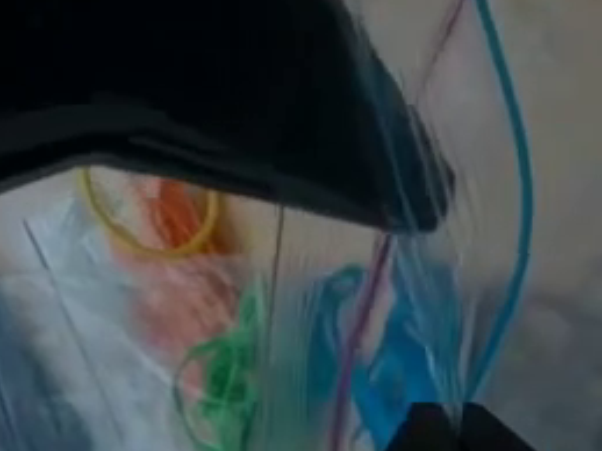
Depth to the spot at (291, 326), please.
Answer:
13.3 inches
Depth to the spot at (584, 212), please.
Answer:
9.6 inches
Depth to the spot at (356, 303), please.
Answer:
12.9 inches
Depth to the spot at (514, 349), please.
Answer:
10.8 inches
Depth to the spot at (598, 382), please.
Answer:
9.9 inches
